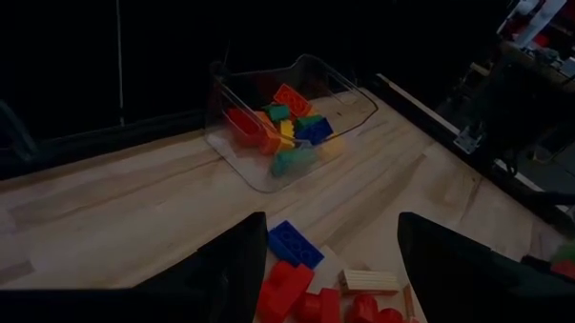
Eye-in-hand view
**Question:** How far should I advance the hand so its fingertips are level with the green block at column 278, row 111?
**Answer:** 43.4 cm

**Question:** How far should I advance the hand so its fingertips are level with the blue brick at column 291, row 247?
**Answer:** 20.8 cm

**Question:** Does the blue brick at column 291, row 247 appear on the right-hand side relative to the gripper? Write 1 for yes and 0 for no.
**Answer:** 0

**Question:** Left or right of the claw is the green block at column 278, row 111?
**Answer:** Left

